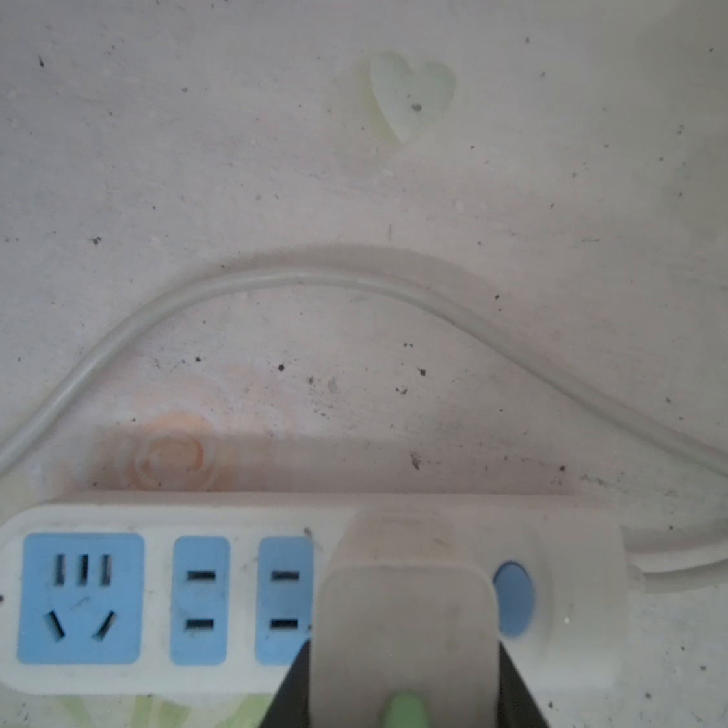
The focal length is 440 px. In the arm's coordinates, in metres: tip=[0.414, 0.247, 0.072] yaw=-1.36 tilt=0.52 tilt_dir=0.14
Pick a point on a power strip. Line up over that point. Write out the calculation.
Power strip: at (135, 591)
Going straight down, the gripper lands at: (406, 657)
Error right in the picture ~ -0.077 m
Error up in the picture ~ 0.001 m
Picture right, in the arm's axes = (cos(yaw), sin(yaw)) = (cos(-1.36), sin(-1.36)) = (0.209, -0.978)
Picture up, in the arm's axes = (-sin(yaw), cos(yaw)) = (0.978, 0.209)
Move = error right * picture right + error up * picture up = -0.077 * (0.209, -0.978) + 0.001 * (0.978, 0.209) = (-0.015, 0.076) m
Goal = tip + move = (0.414, 0.247) + (-0.015, 0.076) = (0.399, 0.323) m
Distance to move = sqrt((-0.015)**2 + 0.076**2) = 0.077 m
Lined up before moving (within 0.02 m)? 0.077 >= 0.02, so no
